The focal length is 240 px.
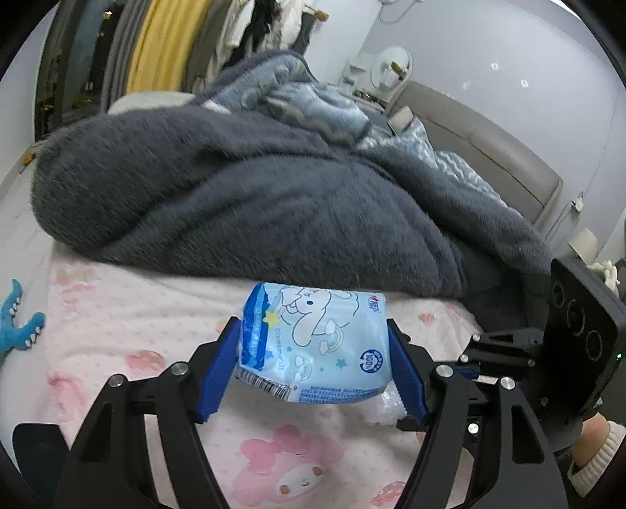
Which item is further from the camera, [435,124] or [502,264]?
[435,124]

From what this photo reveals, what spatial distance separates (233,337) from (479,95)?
2.26 m

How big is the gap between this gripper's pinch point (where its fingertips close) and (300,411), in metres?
0.06

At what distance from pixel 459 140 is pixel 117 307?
1947 mm

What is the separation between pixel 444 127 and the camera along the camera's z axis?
1.42 meters

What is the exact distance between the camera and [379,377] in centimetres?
9.3

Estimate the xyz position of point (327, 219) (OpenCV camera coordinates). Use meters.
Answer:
(0.014, -0.036, 0.215)

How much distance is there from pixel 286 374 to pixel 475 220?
1.030ft

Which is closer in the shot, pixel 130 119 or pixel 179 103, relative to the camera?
pixel 130 119

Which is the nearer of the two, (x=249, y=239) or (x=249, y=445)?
(x=249, y=445)

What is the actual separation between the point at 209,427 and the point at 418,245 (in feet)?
0.86

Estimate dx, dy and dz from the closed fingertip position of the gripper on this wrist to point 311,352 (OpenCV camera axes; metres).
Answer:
(0.000, 0.007, -0.028)

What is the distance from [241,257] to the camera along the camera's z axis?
184mm

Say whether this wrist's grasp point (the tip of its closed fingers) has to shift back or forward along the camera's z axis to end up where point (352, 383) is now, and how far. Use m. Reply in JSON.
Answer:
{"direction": "back", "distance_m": 0.038}

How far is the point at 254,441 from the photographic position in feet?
0.35

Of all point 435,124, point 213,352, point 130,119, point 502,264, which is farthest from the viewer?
point 435,124

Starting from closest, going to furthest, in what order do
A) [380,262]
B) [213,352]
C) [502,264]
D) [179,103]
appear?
[213,352] < [380,262] < [502,264] < [179,103]

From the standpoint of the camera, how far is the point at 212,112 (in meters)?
0.21

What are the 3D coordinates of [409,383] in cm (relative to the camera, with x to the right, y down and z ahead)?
(3.7, 4.6, 7.7)

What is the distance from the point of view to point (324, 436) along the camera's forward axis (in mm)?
123

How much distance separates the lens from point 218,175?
18.5cm

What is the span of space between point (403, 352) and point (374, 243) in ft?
0.49

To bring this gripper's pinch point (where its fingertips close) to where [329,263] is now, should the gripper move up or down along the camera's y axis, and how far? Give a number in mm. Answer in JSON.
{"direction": "up", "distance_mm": 31}

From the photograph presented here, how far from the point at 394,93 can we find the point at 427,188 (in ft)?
6.45

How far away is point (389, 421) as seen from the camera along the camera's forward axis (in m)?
0.12

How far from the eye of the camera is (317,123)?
43.9cm

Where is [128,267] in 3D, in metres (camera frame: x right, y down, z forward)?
(-0.147, 0.006, 0.153)
